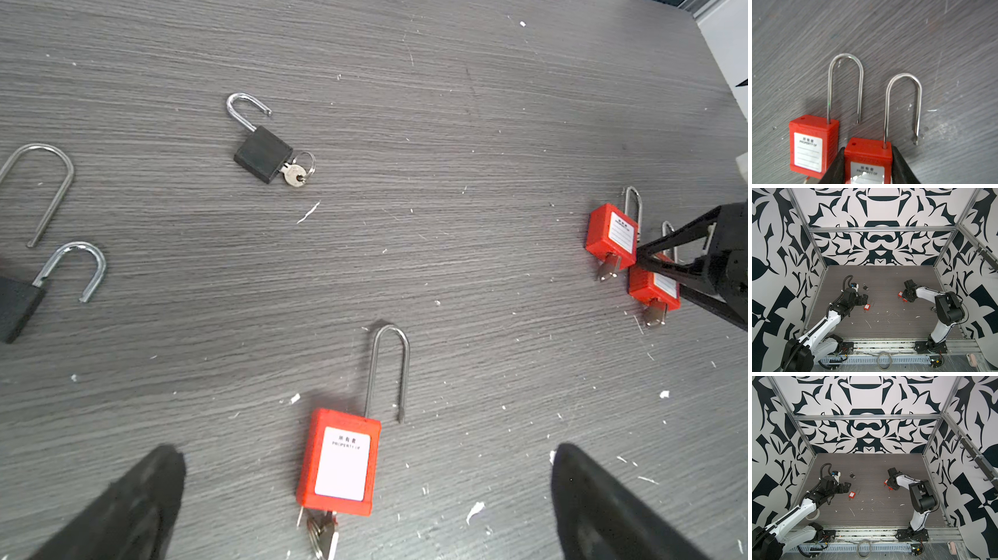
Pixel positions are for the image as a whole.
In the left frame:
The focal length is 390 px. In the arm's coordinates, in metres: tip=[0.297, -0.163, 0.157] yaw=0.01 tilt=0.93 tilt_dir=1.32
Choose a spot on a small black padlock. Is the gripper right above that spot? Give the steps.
Small black padlock: pixel (262, 155)
Spot straight below the gripper: (272, 450)
Offset right in the image ~ -0.025 m
Offset up in the image ~ 0.172 m
Image right, in the arm's axes = (cos(yaw), sin(yaw)) = (cos(0.01), sin(0.01)) = (1.000, 0.010)
Image up, in the arm's axes = (-sin(yaw), cos(yaw)) = (-0.010, 1.000)
Move = offset right * image right + offset up * image up = -0.025 * (1.000, 0.010) + 0.172 * (-0.010, 1.000) = (-0.027, 0.172) m
Goal = tip + move = (0.297, -0.163) + (-0.027, 0.172) = (0.270, 0.009) m
Length of the move = sqrt((-0.027)**2 + 0.172**2) = 0.174 m
Lined up (within 0.02 m)? 0.174 >= 0.02, so no
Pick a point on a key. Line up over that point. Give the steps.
Key: pixel (654, 315)
Spot straight below the gripper: (272, 450)
Offset right in the image ~ 0.336 m
Offset up in the image ~ 0.100 m
Image right, in the arm's axes = (cos(yaw), sin(yaw)) = (cos(0.01), sin(0.01)) = (1.000, 0.010)
Image up, in the arm's axes = (-sin(yaw), cos(yaw)) = (-0.010, 1.000)
Move = offset right * image right + offset up * image up = 0.336 * (1.000, 0.010) + 0.100 * (-0.010, 1.000) = (0.335, 0.103) m
Goal = tip + move = (0.297, -0.163) + (0.335, 0.103) = (0.632, -0.060) m
Length of the move = sqrt(0.335**2 + 0.103**2) = 0.350 m
Lined up before moving (within 0.02 m)? 0.350 >= 0.02, so no
